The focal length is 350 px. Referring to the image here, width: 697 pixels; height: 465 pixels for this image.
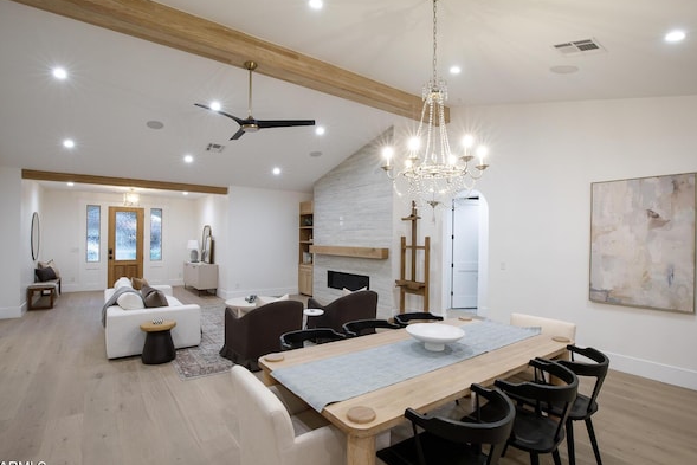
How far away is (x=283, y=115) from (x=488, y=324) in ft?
14.1

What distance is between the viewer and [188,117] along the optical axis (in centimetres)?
523

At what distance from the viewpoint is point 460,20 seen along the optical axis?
9.30 ft

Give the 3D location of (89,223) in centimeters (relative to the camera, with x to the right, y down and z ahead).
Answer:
(-682, -25, 906)

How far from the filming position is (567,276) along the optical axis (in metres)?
4.37

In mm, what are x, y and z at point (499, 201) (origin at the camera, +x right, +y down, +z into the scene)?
(2105, -425, 4954)

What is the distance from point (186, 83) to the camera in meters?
4.43

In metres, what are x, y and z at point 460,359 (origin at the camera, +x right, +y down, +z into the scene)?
(0.68, 0.77, 2.13)

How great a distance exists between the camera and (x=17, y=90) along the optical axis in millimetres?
4179

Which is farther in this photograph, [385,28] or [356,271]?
[356,271]

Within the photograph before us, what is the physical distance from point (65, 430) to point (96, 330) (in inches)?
127

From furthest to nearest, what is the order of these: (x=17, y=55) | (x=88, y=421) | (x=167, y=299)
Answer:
1. (x=167, y=299)
2. (x=17, y=55)
3. (x=88, y=421)

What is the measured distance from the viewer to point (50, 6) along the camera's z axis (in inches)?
102

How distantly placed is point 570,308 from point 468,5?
362 centimetres

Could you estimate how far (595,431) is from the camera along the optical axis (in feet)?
9.09

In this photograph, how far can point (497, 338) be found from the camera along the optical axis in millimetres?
2593

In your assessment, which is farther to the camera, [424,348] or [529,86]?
[529,86]

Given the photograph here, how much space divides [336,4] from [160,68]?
2.52 meters

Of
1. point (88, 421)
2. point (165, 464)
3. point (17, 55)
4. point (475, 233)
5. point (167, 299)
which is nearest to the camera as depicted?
point (165, 464)

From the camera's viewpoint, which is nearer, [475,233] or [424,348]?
[424,348]

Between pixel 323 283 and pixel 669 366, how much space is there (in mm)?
5959

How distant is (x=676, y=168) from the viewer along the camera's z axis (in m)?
3.68

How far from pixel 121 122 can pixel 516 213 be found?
5790 mm
